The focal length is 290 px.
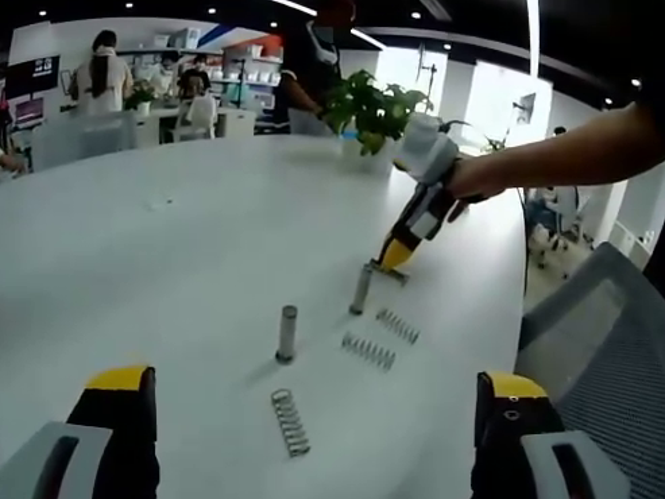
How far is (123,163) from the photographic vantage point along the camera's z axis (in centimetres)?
65.2

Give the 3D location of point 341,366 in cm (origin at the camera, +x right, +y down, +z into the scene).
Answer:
(0.9, 10.2, 23.5)

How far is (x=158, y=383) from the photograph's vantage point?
17.6cm

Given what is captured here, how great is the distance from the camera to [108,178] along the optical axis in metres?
0.53

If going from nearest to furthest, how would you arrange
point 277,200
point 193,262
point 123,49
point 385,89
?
point 193,262 → point 277,200 → point 385,89 → point 123,49

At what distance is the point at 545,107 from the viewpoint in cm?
312.8

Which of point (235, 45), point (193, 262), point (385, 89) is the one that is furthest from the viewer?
point (235, 45)

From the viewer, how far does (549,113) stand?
10.247 ft

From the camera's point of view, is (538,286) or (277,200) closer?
(277,200)

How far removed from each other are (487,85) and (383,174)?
14.269ft

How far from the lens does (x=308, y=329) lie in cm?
26.8

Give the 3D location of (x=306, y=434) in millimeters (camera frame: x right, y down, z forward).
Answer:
(-17, 133, 172)

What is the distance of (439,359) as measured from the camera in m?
0.26

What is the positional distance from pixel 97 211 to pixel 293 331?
45.1 centimetres

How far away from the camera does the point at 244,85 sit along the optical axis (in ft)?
11.46

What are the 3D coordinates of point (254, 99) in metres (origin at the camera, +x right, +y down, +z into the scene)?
(-1.239, -2.398, 3.977)

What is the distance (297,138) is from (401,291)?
3.949 feet

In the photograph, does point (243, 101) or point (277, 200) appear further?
point (243, 101)

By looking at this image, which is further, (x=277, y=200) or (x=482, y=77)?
(x=482, y=77)

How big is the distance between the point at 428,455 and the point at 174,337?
0.767 ft

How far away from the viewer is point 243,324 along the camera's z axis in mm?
257

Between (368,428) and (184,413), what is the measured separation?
137 millimetres

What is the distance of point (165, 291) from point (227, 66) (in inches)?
164.03
